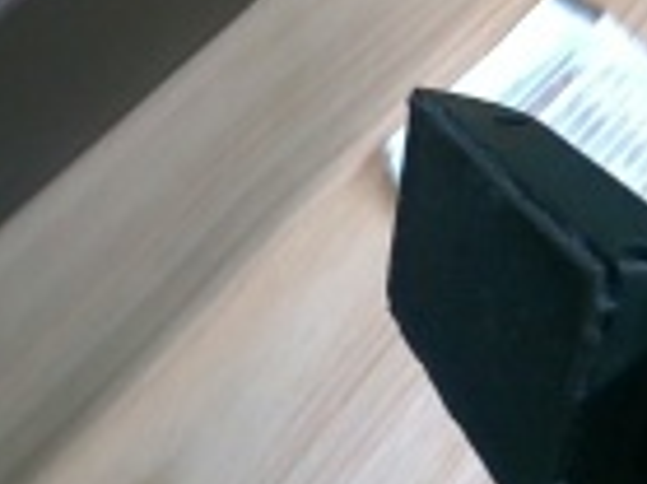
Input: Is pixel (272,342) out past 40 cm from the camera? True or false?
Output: False.
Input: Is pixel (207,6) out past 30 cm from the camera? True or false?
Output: False.
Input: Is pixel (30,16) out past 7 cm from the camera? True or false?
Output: True.
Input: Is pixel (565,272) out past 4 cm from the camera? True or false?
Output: True.
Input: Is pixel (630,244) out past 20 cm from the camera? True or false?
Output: False.
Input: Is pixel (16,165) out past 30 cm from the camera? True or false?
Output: False.
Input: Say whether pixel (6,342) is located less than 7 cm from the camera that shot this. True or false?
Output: False.
